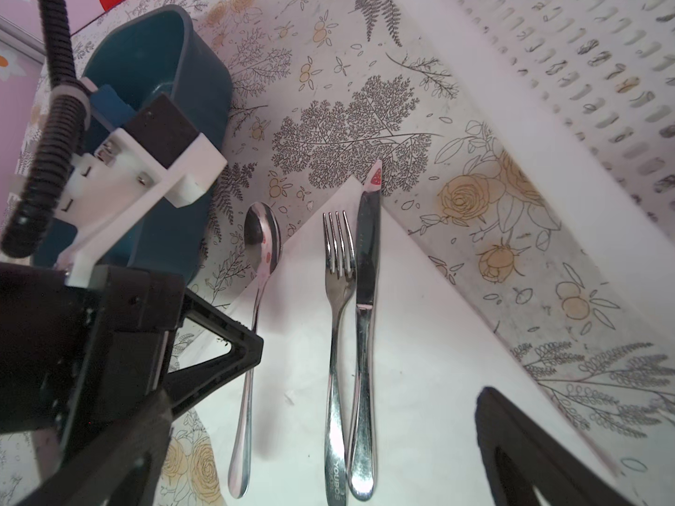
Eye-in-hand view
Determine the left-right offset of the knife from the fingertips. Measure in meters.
Right 0.023 m

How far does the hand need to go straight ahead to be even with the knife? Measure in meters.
0.041 m

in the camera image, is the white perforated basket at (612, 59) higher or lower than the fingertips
Higher

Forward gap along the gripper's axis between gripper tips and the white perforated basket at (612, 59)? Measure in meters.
0.119 m

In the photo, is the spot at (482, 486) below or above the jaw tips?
Below

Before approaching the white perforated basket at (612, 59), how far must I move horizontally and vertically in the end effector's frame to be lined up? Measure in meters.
Right 0.152 m, then up 0.089 m

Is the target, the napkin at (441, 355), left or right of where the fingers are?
Right

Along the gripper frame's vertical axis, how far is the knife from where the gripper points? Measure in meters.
Down 0.102 m

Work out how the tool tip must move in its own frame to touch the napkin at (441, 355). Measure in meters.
Right 0.067 m, then down 0.049 m, then forward 0.063 m

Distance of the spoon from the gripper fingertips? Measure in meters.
0.161 m

